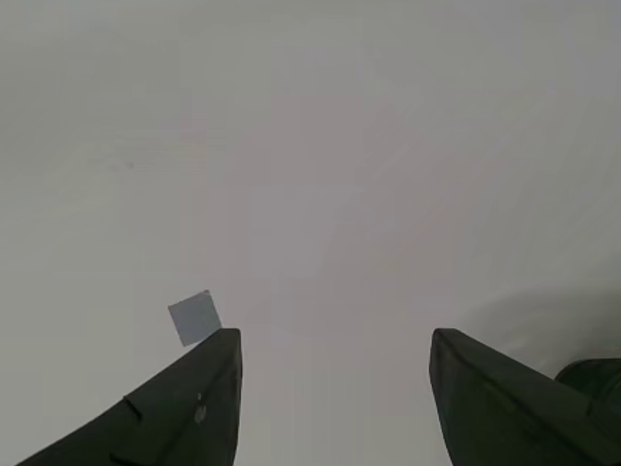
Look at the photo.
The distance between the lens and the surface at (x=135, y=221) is 11.7 inches.
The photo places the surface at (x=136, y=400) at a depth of 2.8 inches.
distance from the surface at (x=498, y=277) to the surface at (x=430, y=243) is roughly 1.6 inches
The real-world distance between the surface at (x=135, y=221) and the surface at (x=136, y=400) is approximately 9.4 inches.
